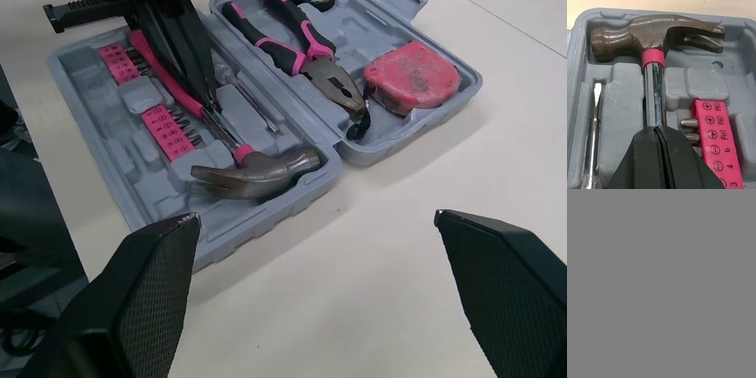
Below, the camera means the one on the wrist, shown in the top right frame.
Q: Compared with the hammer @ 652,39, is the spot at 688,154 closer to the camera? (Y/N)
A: Y
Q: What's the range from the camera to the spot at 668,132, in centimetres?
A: About 9.1cm
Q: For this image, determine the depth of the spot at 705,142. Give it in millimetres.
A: About 107mm
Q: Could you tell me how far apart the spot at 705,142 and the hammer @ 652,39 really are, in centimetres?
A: About 6.4cm
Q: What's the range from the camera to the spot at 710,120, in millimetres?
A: About 113mm
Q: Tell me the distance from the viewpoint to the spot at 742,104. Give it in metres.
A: About 0.131m
